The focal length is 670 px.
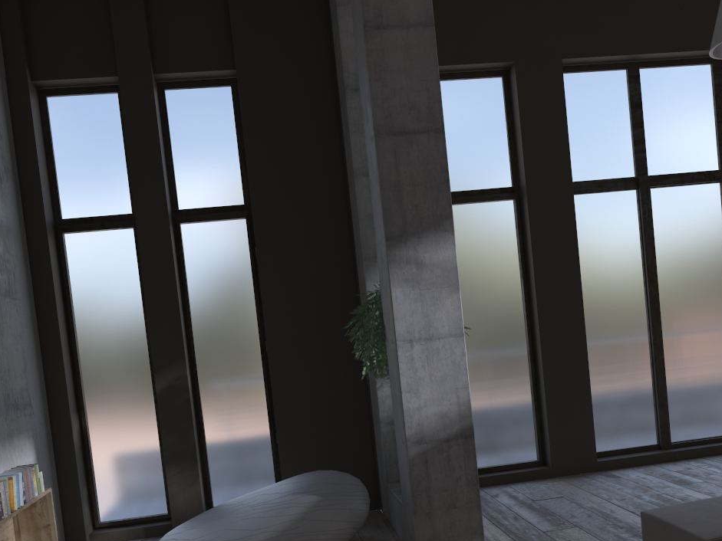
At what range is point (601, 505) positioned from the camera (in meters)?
5.63

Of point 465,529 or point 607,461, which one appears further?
point 607,461

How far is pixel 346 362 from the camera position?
20.7ft

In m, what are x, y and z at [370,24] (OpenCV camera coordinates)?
(0.06, -1.66, 4.91)

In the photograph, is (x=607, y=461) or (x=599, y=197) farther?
(x=599, y=197)

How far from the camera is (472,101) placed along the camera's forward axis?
730 cm

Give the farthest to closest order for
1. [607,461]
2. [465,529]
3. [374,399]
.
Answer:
[607,461] > [374,399] > [465,529]

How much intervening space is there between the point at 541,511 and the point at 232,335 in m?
3.29

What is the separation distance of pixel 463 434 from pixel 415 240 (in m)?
1.41

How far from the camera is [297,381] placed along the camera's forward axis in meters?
6.24

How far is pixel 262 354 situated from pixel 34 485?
2443 mm

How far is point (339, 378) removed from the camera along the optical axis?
6.29 m

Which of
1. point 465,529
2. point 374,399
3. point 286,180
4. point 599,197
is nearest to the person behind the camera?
point 465,529

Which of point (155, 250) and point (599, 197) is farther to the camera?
point (599, 197)

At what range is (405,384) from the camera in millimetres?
4676

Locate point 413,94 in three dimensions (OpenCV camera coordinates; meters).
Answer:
(0.37, -1.20, 4.90)

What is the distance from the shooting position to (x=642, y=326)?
24.0ft

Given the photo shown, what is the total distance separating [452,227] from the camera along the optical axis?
4.84m

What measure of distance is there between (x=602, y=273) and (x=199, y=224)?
4.23 m

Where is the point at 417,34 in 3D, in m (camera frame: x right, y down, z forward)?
(0.39, -1.61, 4.95)

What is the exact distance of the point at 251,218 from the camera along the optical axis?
6.63 meters

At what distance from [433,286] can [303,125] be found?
2487 millimetres

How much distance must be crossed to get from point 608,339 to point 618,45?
303cm
